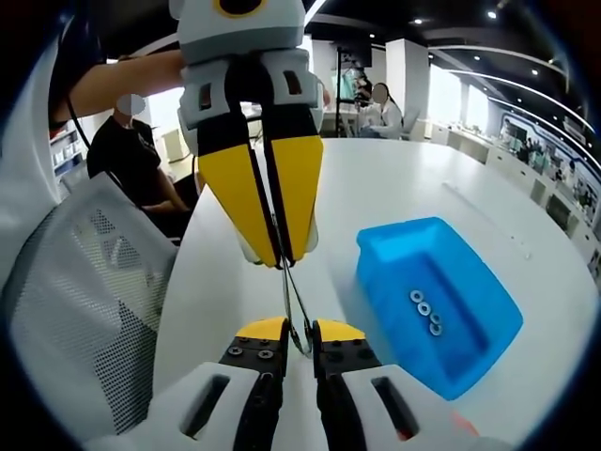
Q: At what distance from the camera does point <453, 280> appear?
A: Approximately 17.6 centimeters.
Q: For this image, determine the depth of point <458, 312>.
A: 15.0 centimeters from the camera.
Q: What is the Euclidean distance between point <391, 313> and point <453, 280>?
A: Approximately 10.8 centimeters.
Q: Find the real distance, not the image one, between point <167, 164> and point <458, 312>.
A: approx 405.8 centimeters
